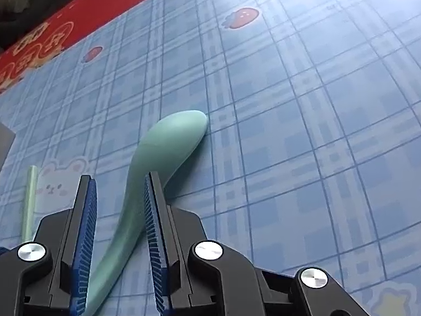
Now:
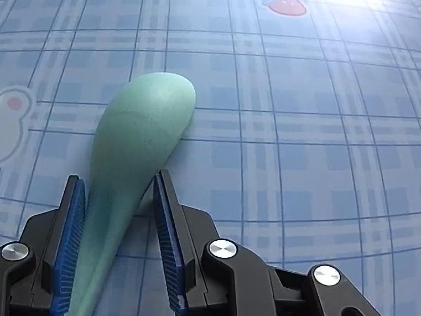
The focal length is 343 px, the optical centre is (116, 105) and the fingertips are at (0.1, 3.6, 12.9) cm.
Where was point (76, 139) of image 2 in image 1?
[112, 174]
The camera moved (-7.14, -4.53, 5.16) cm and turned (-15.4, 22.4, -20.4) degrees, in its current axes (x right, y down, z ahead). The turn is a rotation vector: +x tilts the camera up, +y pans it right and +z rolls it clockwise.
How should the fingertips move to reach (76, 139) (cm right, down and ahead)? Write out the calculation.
In image 1: (112, 174)
Lens distortion: small
Without the rotation = (112, 174) rotated by (15.4, -22.4, 20.4) degrees = (-36, 52)
Disparity in x = -36 - 76 = -112 px
Pixels from centre = -36 - 116 = -152 px
Depth = (focal length * move right - pixels from centre * move ahead) / disparity = (343 * (-7.14) - (-152) * 5.16) / (-112) = (-2449.02 - (-784.32)) / (-112) = -1664.7 / (-112) = 14.9 cm
Right of the camera = (x - centre x) * depth / focal length = (76 - 116) * 14.9 / 343 = -1.7 cm
Down from the camera = (y - centre y) * depth / focal length = (139 - 105) * 14.9 / 343 = 1.5 cm
Offset = (right, down, depth) - fingertips = (-1.7, 1.5, 14.9) - (0.1, 3.6, 12.9) = (-1.8, -2.1, 2.0) cm
Would the fingertips close on that exact spot? no
